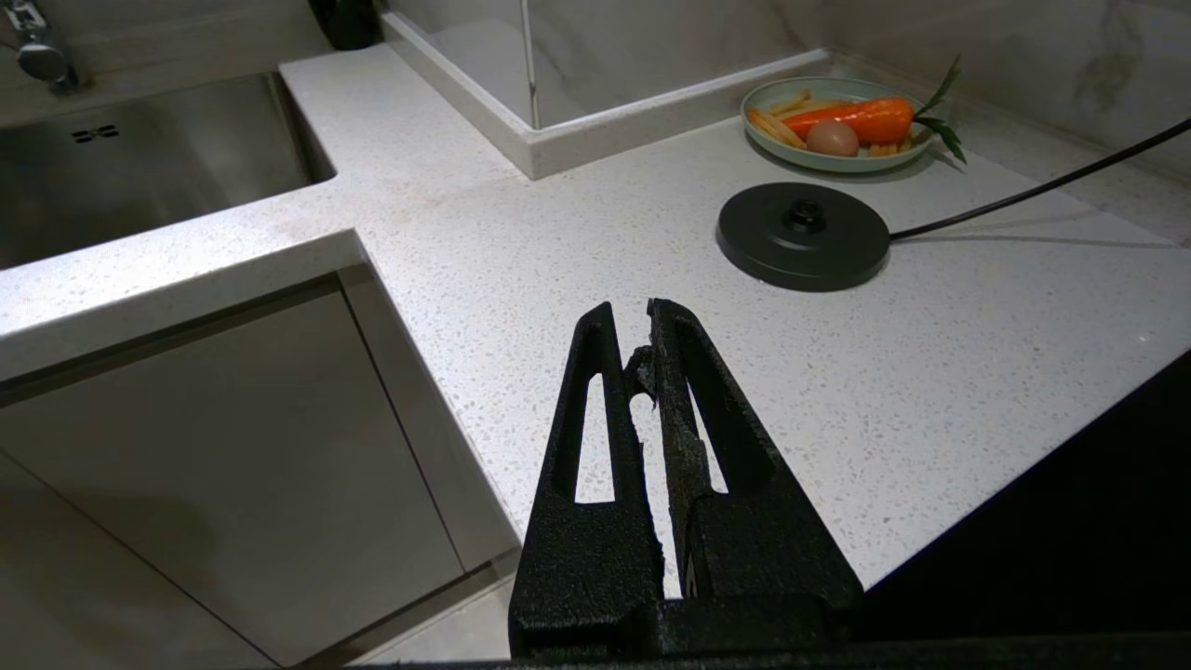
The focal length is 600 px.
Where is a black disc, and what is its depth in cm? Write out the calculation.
Location: (804, 235)
Opposite edges: (718, 223), (887, 251)
Span in pixels = sqrt((887 - 718)^2 + (251 - 223)^2) = 171 px
Physical span ≈ 14.0 cm
Distance from the camera = focal length * physical span / span in pixels = 600 * 14.0 / 171 = 49.1 cm
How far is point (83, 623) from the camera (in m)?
0.702
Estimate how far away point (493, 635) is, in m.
1.122
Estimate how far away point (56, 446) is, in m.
0.555
